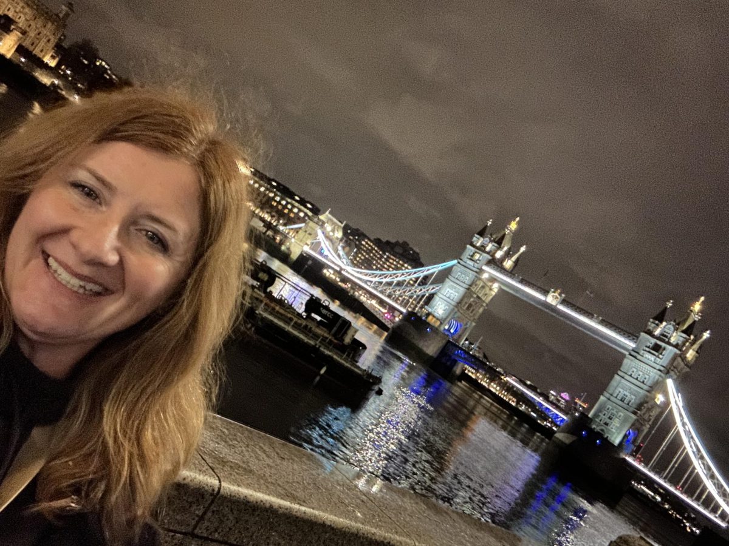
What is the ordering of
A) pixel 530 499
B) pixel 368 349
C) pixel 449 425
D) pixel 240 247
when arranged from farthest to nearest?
pixel 368 349 → pixel 449 425 → pixel 530 499 → pixel 240 247

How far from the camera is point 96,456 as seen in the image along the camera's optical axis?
110 cm

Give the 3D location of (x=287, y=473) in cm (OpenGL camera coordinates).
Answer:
(-30, -77, -219)

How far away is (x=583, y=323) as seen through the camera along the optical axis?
60344 mm

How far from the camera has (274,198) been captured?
6631 cm

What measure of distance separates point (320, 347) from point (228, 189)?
53.0ft

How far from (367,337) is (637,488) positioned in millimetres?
25272

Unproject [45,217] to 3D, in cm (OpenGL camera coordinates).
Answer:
(-59, 10, -104)

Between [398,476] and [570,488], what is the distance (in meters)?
22.1

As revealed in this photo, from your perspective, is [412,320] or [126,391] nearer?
[126,391]

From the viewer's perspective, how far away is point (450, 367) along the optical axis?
5009cm

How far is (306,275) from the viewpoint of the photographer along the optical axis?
5556 centimetres

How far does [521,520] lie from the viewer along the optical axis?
15.2 m

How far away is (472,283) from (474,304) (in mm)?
2843

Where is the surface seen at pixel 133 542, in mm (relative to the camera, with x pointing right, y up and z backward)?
(-448, -524, -1104)

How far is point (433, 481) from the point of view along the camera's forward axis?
13148mm

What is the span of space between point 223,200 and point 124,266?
0.26 metres

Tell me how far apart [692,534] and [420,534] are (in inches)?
2164

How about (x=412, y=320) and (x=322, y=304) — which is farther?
(x=412, y=320)

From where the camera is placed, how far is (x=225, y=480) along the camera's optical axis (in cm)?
178

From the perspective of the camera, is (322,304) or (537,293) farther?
(537,293)

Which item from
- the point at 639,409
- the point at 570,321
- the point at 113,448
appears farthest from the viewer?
the point at 570,321

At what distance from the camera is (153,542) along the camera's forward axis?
1166 millimetres
